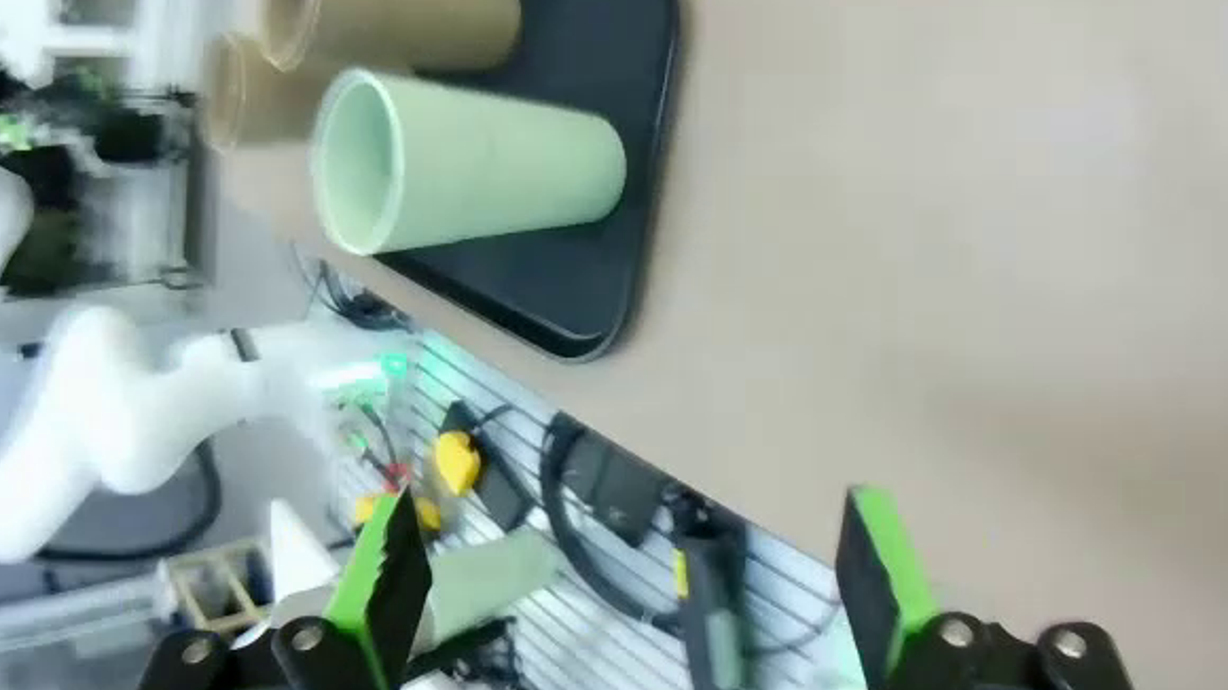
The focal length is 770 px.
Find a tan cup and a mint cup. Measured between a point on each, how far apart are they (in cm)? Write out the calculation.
Tan cup: at (352, 1), depth ≈ 39.6 cm
Mint cup: at (420, 161), depth ≈ 32.8 cm
Offset across the image ≈ 12.6 cm
Depth offset = 39.6 − 32.8 = 6.8 cm
Distance = √(offset across the image² + depth offset²) = √(12.6² + 6.8²) = 14.3 cm
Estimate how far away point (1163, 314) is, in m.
0.26
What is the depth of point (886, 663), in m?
0.10
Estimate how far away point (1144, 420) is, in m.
0.26
